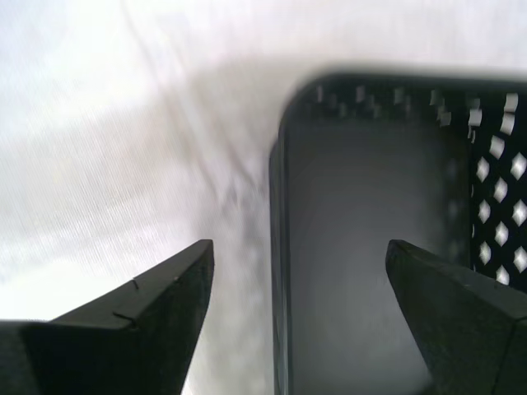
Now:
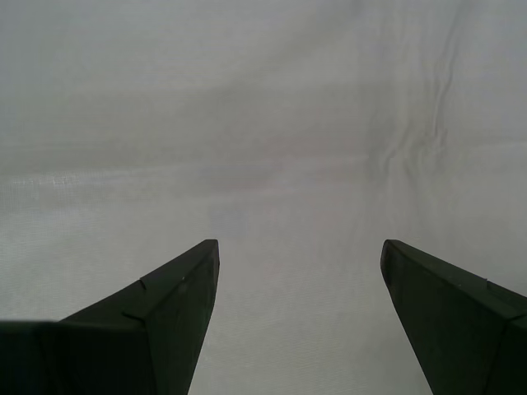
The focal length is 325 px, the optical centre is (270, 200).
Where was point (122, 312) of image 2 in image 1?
on the gripper
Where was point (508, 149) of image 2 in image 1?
out of view
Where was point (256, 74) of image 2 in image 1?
out of view
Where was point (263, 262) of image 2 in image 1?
out of view
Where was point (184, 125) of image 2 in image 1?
out of view
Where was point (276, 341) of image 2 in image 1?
out of view
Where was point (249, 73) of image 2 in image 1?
out of view
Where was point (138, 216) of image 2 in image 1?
out of view
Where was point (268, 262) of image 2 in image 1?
out of view
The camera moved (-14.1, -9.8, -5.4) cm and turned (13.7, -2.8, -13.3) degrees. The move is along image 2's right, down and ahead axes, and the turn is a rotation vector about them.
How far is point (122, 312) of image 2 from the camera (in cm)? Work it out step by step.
In image 1: it moves with the camera, so can't triangulate
Depth ~ 5.9 cm
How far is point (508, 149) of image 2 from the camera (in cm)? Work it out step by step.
In image 1: out of view, so can't triangulate
Depth ~ 27.2 cm
